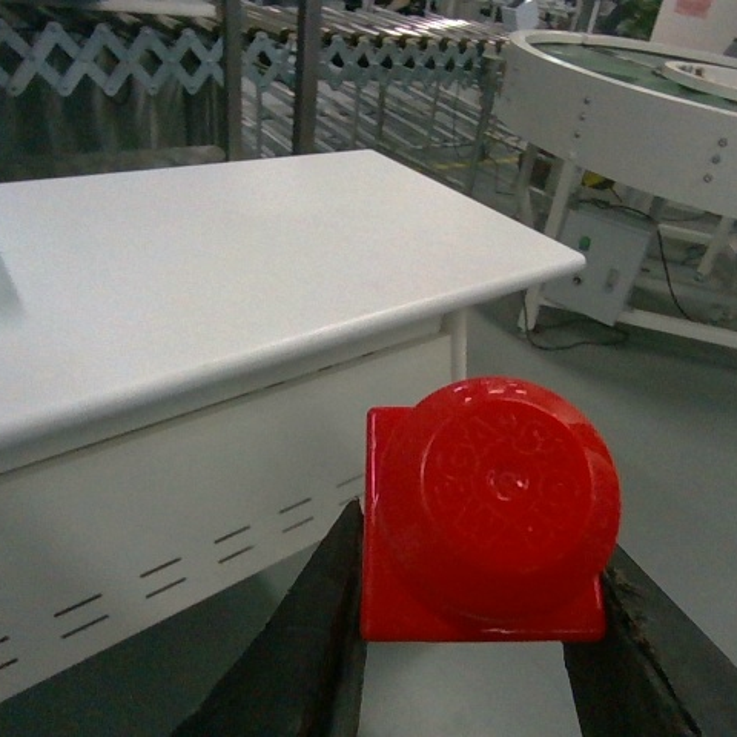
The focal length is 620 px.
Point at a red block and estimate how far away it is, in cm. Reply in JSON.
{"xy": [489, 530], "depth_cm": 6.8}
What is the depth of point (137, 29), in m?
1.62
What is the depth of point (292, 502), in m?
0.81
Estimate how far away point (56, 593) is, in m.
0.63
